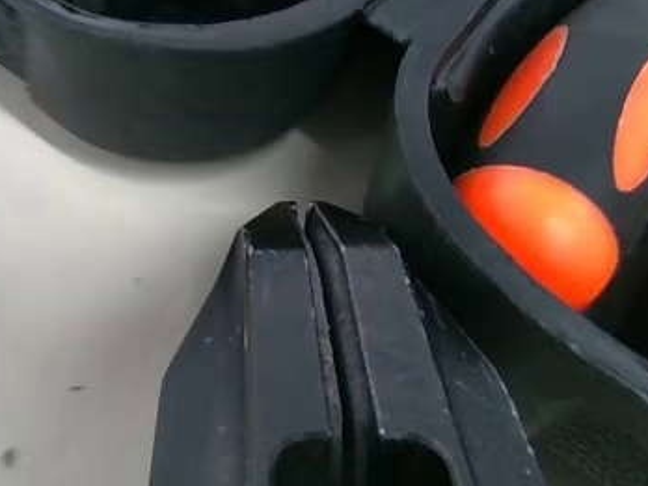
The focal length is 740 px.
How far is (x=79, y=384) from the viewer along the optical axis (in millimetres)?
88

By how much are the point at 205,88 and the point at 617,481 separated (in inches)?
2.53

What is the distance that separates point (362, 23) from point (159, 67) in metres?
0.030

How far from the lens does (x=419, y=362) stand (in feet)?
0.218

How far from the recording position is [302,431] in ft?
0.191

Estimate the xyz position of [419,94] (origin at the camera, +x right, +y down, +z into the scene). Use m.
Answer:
(0.011, -0.017, 0.086)

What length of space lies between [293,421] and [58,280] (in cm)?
5.0

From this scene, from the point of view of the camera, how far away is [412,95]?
0.086 metres

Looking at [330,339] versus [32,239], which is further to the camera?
[32,239]

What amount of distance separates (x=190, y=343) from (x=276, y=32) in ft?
0.140

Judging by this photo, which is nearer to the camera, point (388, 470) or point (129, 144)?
point (388, 470)

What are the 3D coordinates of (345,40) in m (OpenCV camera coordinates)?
(0.003, -0.028, 0.102)

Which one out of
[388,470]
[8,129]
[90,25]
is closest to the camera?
[388,470]

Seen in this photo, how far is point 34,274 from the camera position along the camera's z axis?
0.094m

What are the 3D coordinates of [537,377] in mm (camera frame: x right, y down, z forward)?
(20, 12, 72)

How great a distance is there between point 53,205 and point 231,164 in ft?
0.090

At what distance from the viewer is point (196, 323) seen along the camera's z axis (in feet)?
0.231

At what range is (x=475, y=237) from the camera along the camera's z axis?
2.88 inches

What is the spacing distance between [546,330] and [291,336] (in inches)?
0.88

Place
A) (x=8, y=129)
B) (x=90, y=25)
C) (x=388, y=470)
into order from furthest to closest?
(x=8, y=129) → (x=90, y=25) → (x=388, y=470)

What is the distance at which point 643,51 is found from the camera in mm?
99

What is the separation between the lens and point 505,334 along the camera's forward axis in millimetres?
71
